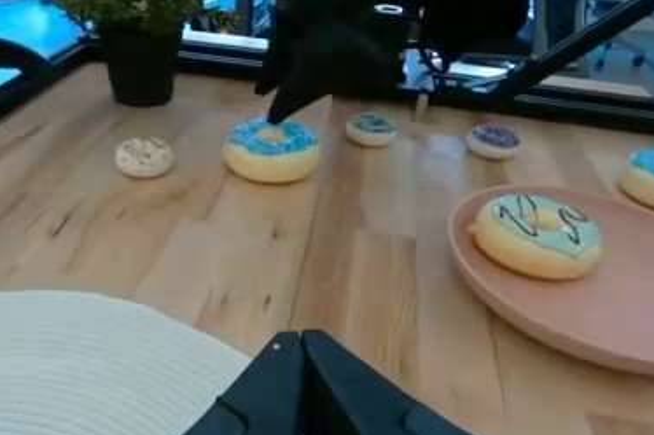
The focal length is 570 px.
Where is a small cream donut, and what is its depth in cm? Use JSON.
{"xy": [530, 229], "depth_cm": 36.7}
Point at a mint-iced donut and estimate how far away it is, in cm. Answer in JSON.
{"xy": [273, 152], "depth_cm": 46.9}
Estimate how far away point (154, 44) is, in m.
0.552
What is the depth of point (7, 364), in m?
0.296
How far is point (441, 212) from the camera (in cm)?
46.0
